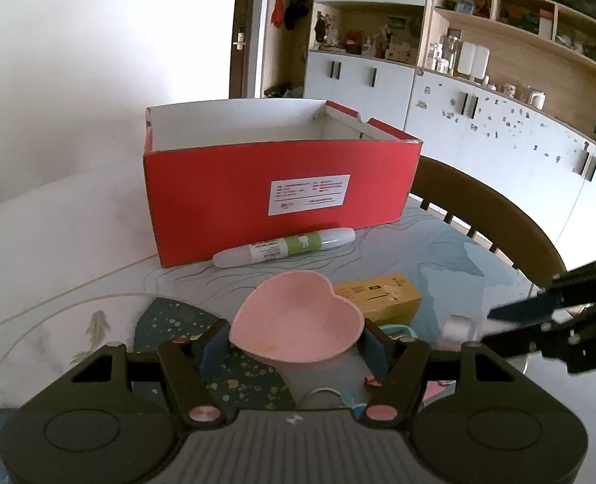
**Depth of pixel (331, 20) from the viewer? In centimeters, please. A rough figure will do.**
About 198 cm

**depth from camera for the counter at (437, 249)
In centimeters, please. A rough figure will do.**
About 31 cm

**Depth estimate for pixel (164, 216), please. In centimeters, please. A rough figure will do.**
About 21 cm

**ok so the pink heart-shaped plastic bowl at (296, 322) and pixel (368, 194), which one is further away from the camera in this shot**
Pixel (368, 194)

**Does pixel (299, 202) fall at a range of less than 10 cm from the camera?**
No

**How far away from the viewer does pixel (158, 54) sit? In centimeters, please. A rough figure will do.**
About 85 cm

